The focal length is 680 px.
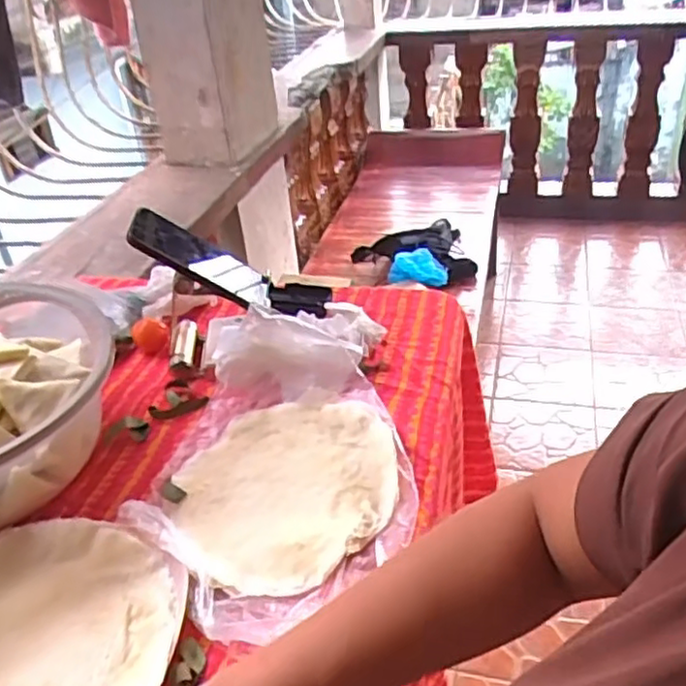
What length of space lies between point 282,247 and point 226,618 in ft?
4.47

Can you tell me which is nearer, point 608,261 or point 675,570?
point 675,570

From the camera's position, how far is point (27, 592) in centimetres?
53.3

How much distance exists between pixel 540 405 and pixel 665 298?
0.74 metres

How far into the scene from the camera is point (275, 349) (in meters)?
0.73

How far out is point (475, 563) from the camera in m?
0.37

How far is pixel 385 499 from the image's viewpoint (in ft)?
1.89

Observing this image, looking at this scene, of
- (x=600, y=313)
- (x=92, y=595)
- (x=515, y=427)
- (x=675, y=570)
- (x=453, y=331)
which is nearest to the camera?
(x=675, y=570)

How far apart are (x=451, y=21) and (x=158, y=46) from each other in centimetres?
167.4

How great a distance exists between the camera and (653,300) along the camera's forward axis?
2.36m

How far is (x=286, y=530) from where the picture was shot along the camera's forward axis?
0.57m

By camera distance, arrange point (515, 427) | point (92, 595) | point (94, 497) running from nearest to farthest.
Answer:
point (92, 595)
point (94, 497)
point (515, 427)

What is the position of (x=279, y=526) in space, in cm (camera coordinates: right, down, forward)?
(-5.3, 15.5, 57.3)

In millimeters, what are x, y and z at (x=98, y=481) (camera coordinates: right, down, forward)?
(-232, 131, 646)

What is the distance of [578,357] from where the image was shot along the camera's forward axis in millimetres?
2129

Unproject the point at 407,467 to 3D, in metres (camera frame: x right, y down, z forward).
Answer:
(0.057, 0.110, 0.603)

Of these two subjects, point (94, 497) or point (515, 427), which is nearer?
point (94, 497)

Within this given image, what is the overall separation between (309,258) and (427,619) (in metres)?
1.76

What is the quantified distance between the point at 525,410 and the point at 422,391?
52.71 inches

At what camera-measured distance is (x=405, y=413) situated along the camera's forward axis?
680 millimetres

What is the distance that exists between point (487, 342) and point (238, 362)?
5.411ft

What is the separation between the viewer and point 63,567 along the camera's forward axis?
1.793 feet

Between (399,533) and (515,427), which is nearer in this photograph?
(399,533)
